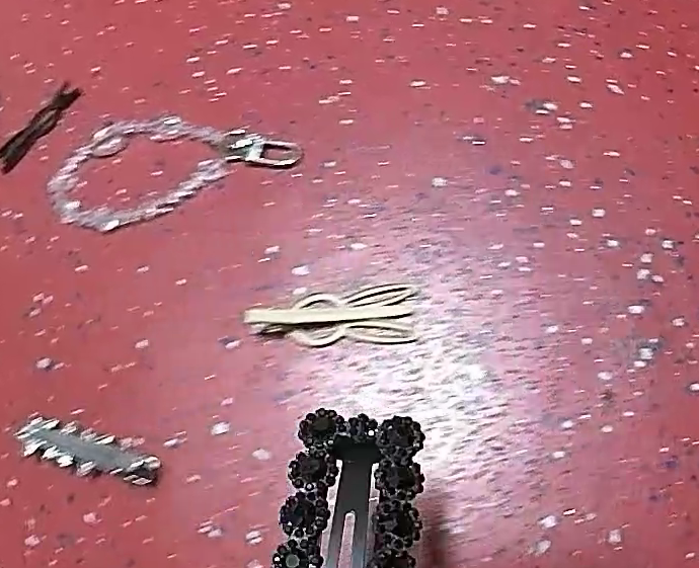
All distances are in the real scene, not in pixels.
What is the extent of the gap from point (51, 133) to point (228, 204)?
11.9cm

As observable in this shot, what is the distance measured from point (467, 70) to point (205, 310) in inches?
5.53

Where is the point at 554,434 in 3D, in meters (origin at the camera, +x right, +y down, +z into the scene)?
(0.062, 0.043, 0.177)

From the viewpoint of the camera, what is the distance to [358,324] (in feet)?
0.665

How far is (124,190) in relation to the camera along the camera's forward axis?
250 mm

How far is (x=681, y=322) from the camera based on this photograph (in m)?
0.185

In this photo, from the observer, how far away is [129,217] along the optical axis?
0.242m

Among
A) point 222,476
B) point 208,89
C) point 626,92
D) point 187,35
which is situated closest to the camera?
point 222,476

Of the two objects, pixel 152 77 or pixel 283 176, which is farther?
pixel 152 77

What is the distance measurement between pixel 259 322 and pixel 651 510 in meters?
0.137

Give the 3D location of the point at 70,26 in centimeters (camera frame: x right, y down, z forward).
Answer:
(-15.6, -16.0, 31.9)

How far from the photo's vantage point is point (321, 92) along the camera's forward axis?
0.250 metres

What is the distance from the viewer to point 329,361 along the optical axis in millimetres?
200

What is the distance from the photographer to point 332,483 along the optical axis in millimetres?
119

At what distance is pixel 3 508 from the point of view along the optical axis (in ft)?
0.664

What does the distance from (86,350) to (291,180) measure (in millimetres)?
100

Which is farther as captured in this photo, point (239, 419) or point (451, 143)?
point (451, 143)

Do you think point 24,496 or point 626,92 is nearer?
point 24,496

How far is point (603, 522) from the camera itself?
6.45 inches

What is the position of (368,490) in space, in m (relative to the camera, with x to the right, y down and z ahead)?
(0.004, 0.041, 0.119)

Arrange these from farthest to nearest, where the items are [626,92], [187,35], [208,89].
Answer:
[187,35] > [208,89] > [626,92]

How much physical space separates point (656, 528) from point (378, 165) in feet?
0.511

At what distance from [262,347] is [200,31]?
0.173 m
